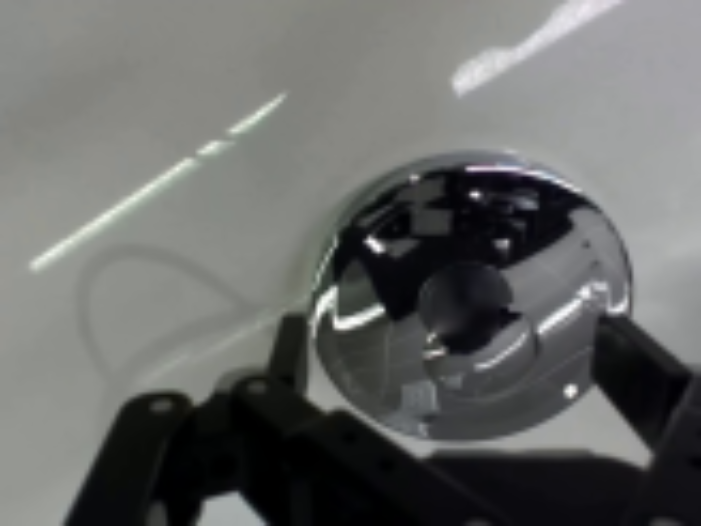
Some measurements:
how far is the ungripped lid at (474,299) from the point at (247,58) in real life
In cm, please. 12.3 cm
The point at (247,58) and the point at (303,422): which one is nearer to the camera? The point at (303,422)
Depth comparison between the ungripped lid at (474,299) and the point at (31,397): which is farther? The point at (31,397)
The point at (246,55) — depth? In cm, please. 18.8 cm
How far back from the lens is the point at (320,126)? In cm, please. 19.7 cm
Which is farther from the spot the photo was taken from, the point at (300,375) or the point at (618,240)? The point at (618,240)
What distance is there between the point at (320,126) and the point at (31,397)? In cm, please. 19.1 cm
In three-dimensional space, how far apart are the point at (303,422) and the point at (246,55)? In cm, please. 13.8 cm
